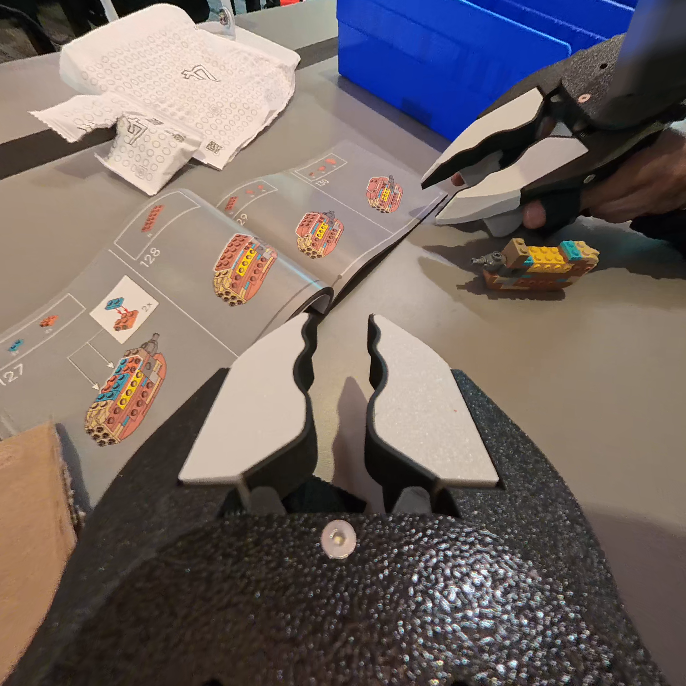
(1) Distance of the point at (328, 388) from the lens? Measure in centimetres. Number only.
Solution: 17.4
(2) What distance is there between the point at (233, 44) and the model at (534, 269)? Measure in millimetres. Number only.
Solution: 414
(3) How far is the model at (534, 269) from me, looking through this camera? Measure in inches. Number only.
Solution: 8.1
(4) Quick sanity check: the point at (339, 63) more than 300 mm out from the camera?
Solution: Yes.
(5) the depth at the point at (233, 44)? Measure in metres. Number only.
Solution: 0.333
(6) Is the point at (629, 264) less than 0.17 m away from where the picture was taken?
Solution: No.
